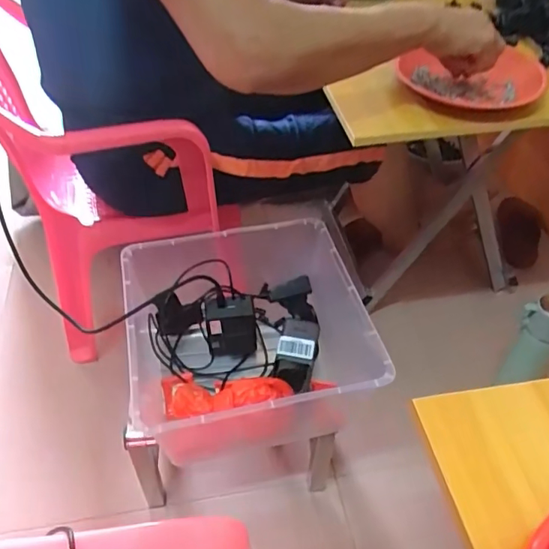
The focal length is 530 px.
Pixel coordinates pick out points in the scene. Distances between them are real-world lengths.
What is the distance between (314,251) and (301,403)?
0.300 meters

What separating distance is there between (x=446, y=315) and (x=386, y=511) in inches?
17.33

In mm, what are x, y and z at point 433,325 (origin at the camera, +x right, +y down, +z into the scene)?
(342, 109, 1136)

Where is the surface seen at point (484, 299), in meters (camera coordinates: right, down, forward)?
(0.453, 0.054, 1.145)

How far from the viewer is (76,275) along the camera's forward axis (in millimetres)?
915

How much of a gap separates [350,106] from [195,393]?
1.533 feet

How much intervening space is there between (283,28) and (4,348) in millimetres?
984

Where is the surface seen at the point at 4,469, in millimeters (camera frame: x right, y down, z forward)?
(-587, 423, 1152)

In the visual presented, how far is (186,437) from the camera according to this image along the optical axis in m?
0.590

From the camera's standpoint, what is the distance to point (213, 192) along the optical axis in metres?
0.818

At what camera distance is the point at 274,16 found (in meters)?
0.502

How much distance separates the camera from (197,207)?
825 mm

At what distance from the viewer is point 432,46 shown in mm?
656

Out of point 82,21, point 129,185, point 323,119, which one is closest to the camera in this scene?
point 82,21

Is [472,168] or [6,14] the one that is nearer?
[6,14]

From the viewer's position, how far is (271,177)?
85.2 cm

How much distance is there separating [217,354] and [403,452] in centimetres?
38.0

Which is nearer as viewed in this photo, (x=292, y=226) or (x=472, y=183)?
(x=292, y=226)

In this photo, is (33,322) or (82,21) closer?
(82,21)

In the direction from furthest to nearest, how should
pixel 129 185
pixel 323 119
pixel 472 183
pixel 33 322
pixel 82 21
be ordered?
pixel 33 322 → pixel 472 183 → pixel 323 119 → pixel 129 185 → pixel 82 21

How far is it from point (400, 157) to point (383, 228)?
271mm

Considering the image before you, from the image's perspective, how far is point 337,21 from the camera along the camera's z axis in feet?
1.804

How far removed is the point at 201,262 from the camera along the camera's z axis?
778 mm
